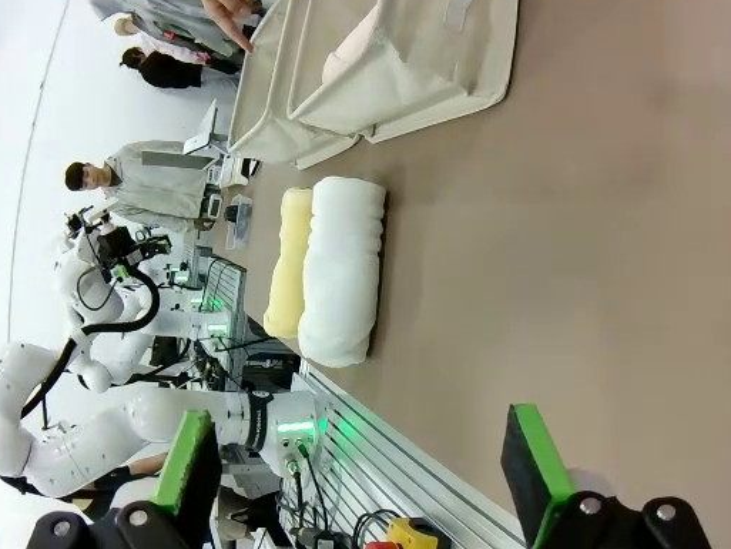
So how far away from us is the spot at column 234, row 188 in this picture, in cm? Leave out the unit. 244.1
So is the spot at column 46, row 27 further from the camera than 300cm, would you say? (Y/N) Y
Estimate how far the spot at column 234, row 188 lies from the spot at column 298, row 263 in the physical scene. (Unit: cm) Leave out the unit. 186.8
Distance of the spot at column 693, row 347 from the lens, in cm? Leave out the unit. 24.3
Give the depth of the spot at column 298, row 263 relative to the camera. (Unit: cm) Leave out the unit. 69.9
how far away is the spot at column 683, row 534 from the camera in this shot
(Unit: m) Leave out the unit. 0.080
